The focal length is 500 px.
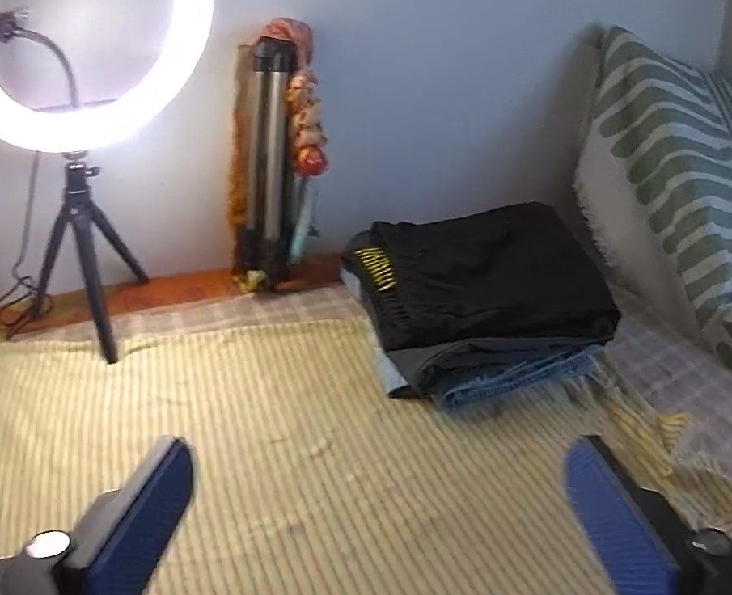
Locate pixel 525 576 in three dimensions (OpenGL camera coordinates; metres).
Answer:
(0.116, -0.204, -0.316)

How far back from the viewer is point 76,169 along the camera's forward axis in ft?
1.448

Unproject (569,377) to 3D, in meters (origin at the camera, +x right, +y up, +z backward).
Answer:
(0.223, -0.088, -0.515)

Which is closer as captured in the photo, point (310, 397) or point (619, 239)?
point (310, 397)

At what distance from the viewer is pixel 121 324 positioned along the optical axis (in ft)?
1.687

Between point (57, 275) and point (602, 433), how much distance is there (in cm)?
65.2

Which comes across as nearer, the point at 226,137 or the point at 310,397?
the point at 310,397

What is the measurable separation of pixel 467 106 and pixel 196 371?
1.710 feet

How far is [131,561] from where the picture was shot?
0.075m

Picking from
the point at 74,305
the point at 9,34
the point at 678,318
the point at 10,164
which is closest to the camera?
the point at 9,34

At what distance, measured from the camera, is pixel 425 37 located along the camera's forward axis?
0.605m

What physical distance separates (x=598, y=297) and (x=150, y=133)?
52.6cm

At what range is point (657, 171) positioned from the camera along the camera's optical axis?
0.683 meters

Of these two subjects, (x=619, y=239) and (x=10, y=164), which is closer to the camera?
(x=10, y=164)

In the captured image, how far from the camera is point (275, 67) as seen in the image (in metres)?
0.504

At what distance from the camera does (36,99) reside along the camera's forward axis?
0.385 m

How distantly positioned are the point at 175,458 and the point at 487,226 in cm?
54.7

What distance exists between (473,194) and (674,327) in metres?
0.382

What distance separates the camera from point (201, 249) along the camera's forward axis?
0.627 metres

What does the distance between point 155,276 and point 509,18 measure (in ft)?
2.017

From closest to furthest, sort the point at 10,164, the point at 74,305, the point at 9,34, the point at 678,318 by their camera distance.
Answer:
the point at 9,34 → the point at 10,164 → the point at 74,305 → the point at 678,318

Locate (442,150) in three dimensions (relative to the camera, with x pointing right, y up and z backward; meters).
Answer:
(0.112, 0.217, -0.716)

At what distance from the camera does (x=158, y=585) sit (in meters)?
0.279
